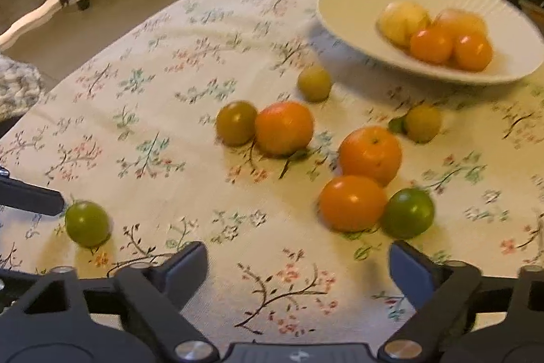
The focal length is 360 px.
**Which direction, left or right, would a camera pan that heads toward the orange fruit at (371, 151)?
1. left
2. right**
2.

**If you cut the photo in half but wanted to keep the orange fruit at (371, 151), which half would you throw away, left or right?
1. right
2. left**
2.

